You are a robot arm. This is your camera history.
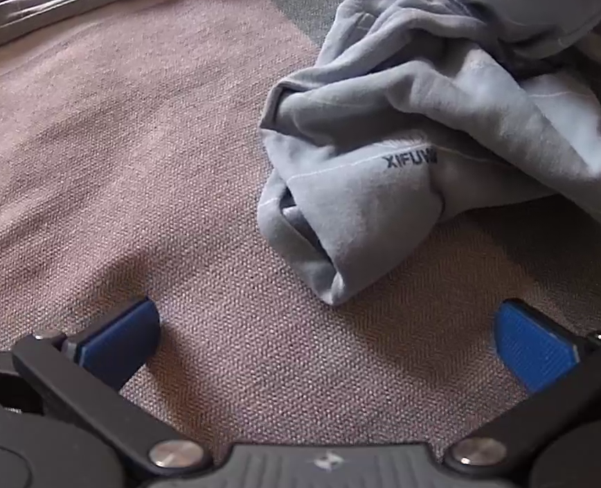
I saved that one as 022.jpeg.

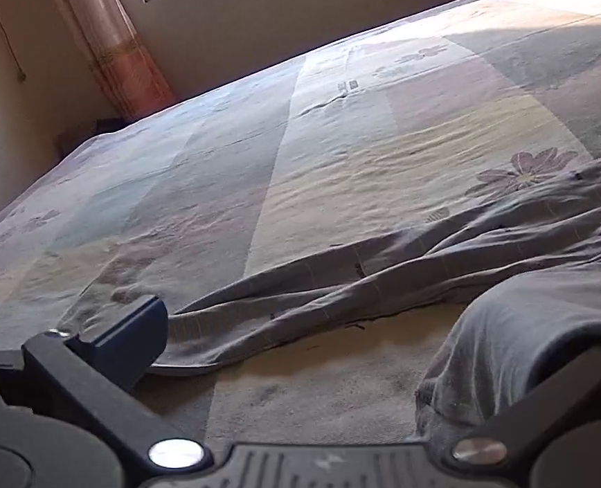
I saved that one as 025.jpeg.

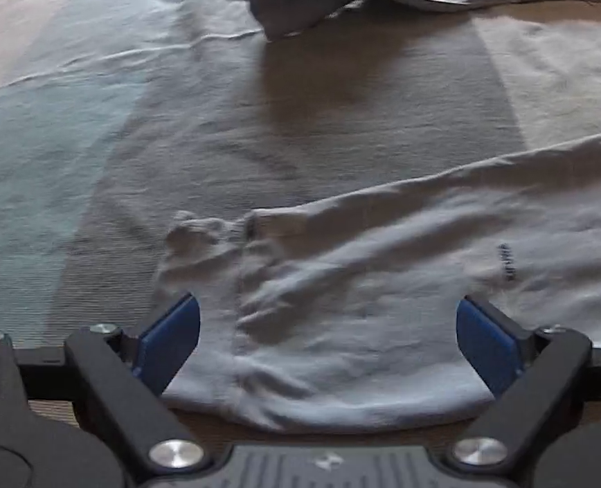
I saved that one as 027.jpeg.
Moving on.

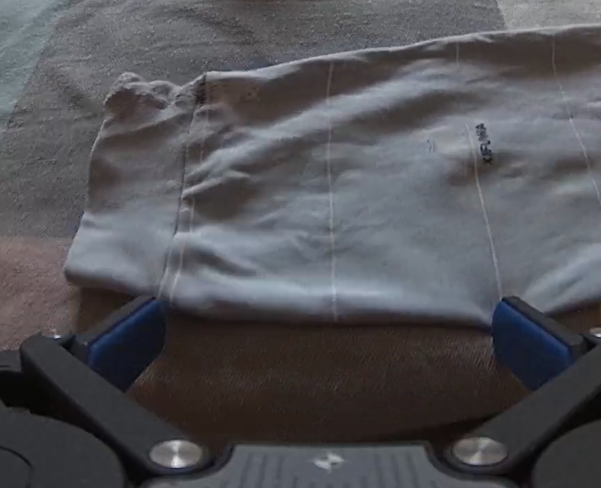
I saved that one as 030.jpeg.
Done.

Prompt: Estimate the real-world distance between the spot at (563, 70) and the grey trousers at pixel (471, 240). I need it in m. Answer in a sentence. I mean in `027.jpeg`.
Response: From the spot at (563, 70) to the grey trousers at pixel (471, 240) it is 0.153 metres.

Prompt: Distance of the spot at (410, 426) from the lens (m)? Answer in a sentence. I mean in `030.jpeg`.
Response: From the lens, the spot at (410, 426) is about 0.146 metres away.

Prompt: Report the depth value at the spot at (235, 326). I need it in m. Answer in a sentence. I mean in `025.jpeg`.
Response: The camera sees the spot at (235, 326) at a depth of 0.406 metres.

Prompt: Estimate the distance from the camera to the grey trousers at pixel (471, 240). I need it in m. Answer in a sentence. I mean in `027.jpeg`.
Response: The grey trousers at pixel (471, 240) have a depth from the camera of 0.212 metres.

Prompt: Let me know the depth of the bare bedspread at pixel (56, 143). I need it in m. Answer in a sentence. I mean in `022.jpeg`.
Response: The z-distance from the camera to the bare bedspread at pixel (56, 143) is 0.183 metres.

